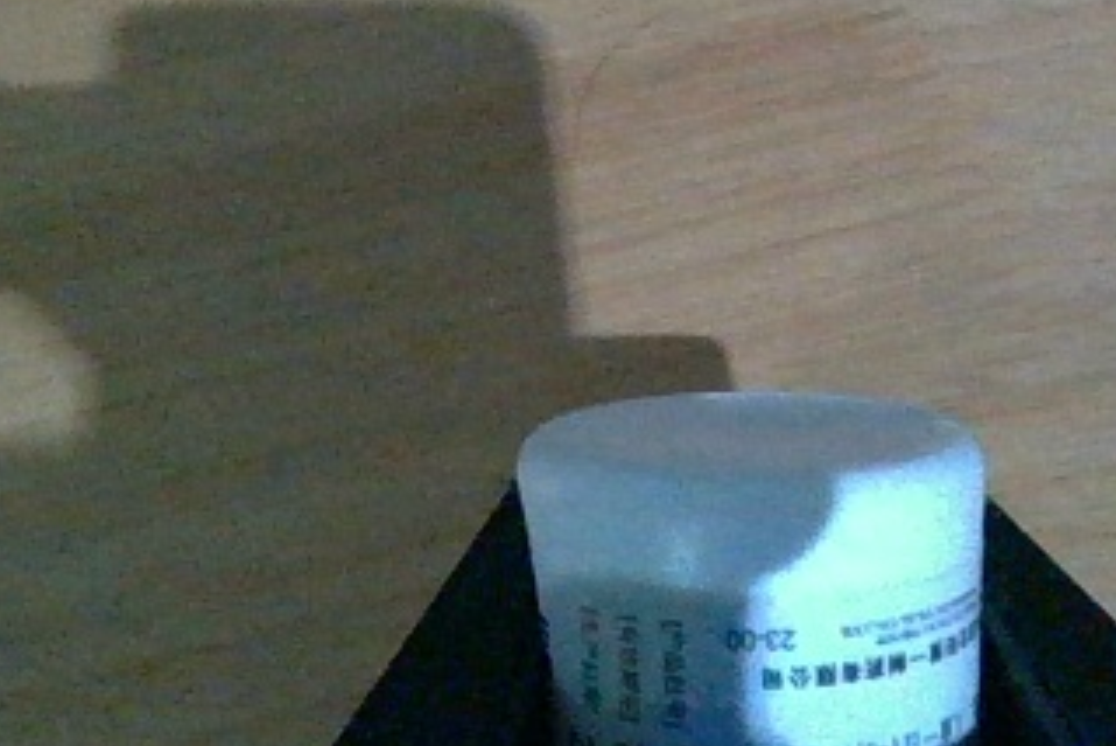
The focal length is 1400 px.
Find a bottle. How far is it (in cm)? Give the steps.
Location: (757, 558)
Endpoints: (553, 728), (973, 717)
Apparent span = √((973 - 553)² + (728 - 717)²) = 420 px
True span ≈ 2.4 cm
Distance from the camera = focal length × true span / apparent span = 1400 × 2.4 / 420 = 8.0 cm
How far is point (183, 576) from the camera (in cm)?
13.1
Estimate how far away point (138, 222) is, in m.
0.150
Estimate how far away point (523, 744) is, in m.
0.077
